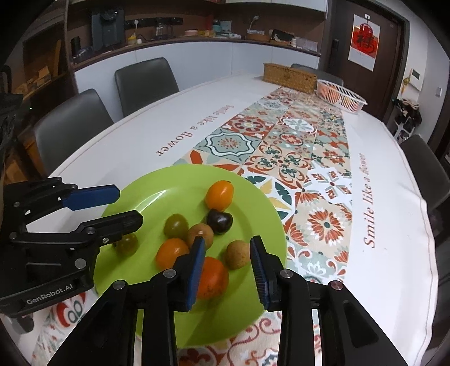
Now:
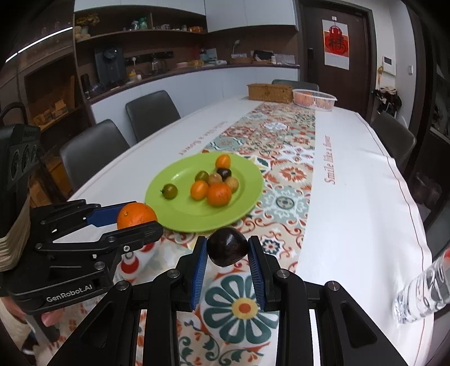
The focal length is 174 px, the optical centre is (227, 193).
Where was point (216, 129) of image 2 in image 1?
[216, 117]
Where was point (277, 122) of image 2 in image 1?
[300, 118]
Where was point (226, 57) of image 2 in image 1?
[241, 32]
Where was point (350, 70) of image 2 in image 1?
[374, 72]
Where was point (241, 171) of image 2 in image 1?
[249, 218]
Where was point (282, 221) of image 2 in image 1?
hidden
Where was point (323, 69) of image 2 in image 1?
[346, 63]
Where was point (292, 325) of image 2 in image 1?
on the gripper
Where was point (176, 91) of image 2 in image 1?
[178, 59]
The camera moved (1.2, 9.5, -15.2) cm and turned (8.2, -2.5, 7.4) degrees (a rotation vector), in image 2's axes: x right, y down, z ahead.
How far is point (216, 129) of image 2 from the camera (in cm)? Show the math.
In image 1: (216, 117)
Lens distortion: too large to triangulate
Depth by eye ≈ 57.1 cm
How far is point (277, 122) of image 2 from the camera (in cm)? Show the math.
In image 1: (300, 118)
Lens distortion: too large to triangulate
Depth by eye ≈ 59.4 cm
